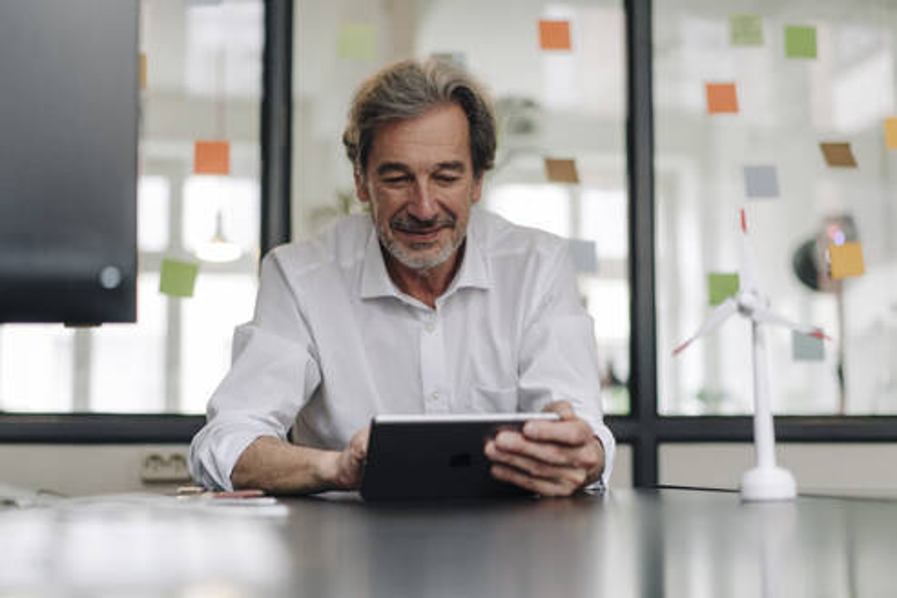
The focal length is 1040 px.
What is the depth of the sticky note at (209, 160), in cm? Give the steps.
Edges: (193, 158), (230, 158)
True span: about 10.3 cm
Span in pixels = 230 - 193 = 37 px
Depth = focal length * true span / span in pixels = 1040 * 10.3 / 37 = 289.5 cm
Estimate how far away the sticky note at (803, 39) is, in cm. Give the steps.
Edges: (800, 24), (800, 59)
True span: about 10.2 cm
Span in pixels = 59 - 24 = 35 px
Depth = focal length * true span / span in pixels = 1040 * 10.2 / 35 = 303.1 cm
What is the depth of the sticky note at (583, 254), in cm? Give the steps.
Edges: (583, 239), (583, 274)
True span: about 10.1 cm
Span in pixels = 274 - 239 = 35 px
Depth = focal length * true span / span in pixels = 1040 * 10.1 / 35 = 300.1 cm
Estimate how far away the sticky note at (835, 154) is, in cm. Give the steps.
Edges: (819, 143), (856, 167)
True span: about 13.1 cm
Span in pixels = sqrt((856 - 819)^2 + (167 - 143)^2) = 44 px
Depth = focal length * true span / span in pixels = 1040 * 13.1 / 44 = 309.6 cm
